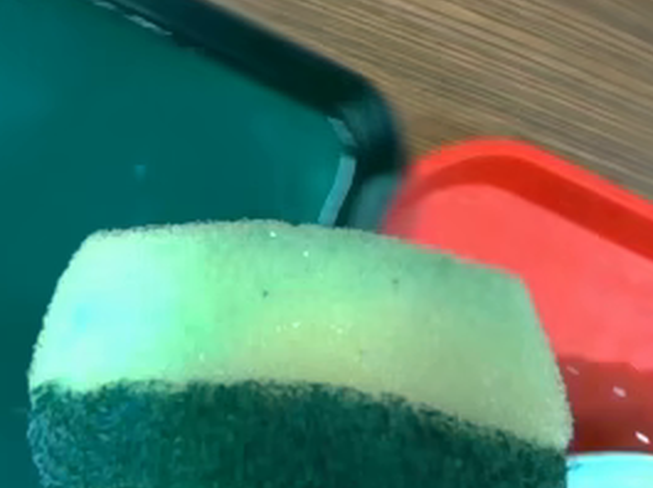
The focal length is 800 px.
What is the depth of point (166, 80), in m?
0.26
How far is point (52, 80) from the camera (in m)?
0.25
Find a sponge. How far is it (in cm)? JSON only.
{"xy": [296, 383], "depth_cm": 7.8}
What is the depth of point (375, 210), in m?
0.24
